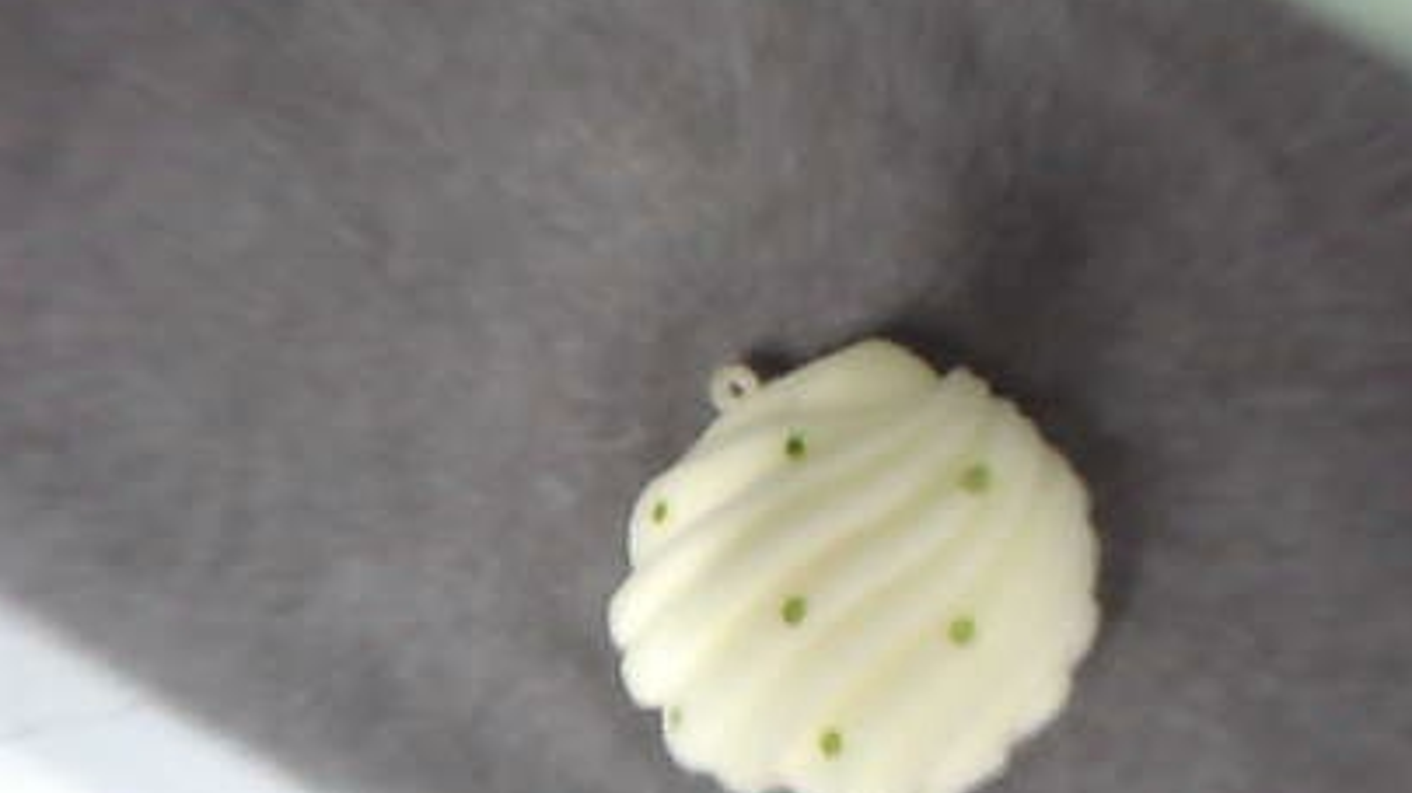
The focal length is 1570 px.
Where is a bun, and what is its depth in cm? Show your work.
Pixel: (861, 574)
Edge pixels: (637, 501), (1078, 669)
Apparent span = sqrt((1078 - 637)^2 + (669 - 501)^2) = 472 px
Real span ≈ 5.4 cm
Distance from the camera = focal length * real span / apparent span = 1570 * 5.4 / 472 = 18.0 cm
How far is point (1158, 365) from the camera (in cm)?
19.5
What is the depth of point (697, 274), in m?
0.198
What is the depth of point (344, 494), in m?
0.205
